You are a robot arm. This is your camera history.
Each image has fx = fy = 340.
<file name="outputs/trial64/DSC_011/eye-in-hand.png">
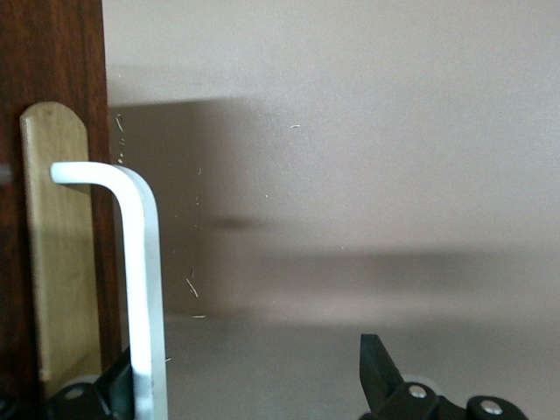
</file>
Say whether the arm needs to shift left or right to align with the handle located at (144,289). Left.
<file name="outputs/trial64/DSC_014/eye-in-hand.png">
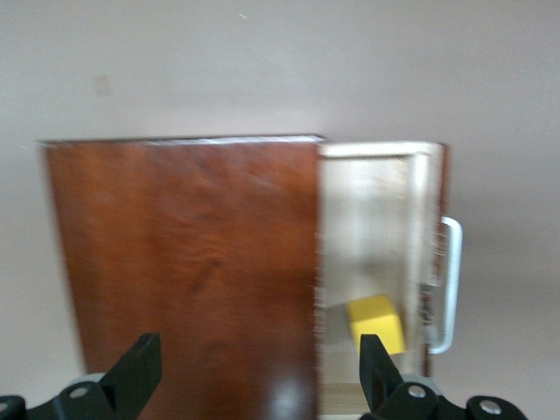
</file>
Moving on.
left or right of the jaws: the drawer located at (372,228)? Right.
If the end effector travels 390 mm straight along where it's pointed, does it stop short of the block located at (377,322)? No.
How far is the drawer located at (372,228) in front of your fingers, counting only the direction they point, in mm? 308 mm.
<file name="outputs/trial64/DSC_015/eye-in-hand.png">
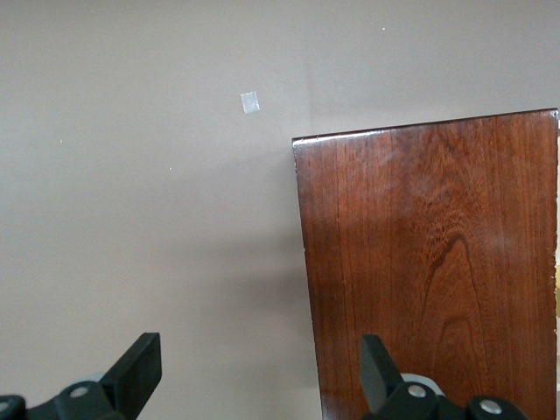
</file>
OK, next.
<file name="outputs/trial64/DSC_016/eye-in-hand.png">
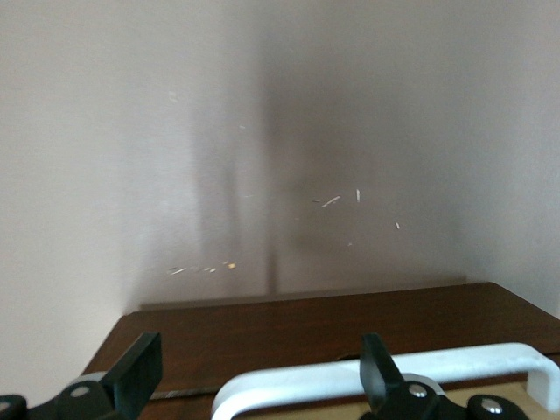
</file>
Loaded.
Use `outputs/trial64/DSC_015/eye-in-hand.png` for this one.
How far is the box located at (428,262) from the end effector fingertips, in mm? 244 mm.
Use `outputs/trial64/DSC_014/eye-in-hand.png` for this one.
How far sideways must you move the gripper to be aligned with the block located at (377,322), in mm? 119 mm to the right.
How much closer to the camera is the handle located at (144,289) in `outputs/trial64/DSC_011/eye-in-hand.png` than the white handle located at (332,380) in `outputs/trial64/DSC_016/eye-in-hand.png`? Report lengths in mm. 39 mm.
